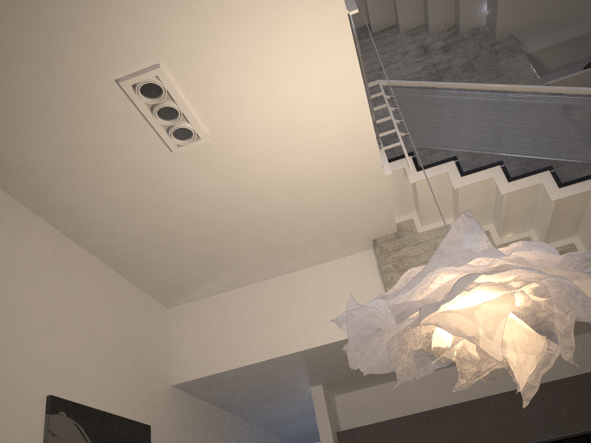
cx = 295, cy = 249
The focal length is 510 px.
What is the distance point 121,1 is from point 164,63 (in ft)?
1.31

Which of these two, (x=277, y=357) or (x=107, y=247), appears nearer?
(x=107, y=247)

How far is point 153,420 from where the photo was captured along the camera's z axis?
4.45 metres

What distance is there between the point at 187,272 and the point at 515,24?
4.26m

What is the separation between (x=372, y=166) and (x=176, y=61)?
1.70 meters

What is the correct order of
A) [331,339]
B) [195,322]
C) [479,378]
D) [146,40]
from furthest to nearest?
[195,322] > [331,339] > [146,40] > [479,378]

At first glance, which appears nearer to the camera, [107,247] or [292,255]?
[107,247]

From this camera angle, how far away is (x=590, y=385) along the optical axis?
529 cm

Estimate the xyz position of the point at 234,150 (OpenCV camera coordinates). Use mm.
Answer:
(-420, -680, 3496)

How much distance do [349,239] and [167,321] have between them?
2066mm

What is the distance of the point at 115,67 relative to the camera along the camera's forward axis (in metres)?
2.79

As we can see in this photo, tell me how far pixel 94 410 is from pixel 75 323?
65 cm

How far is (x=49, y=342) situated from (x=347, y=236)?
261 cm

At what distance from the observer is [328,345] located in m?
4.73

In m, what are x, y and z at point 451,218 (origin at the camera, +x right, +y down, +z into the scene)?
(1.43, -0.28, 4.69)

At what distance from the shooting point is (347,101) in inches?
130

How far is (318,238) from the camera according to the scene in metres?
4.67

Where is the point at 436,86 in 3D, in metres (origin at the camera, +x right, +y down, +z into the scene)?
(1.20, -1.39, 4.34)

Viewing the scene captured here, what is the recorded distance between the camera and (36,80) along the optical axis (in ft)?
9.09

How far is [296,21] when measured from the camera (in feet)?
8.98

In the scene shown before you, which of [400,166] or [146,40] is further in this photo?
[400,166]

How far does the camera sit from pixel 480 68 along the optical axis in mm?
5414

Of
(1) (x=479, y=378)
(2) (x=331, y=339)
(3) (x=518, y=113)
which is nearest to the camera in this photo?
(1) (x=479, y=378)
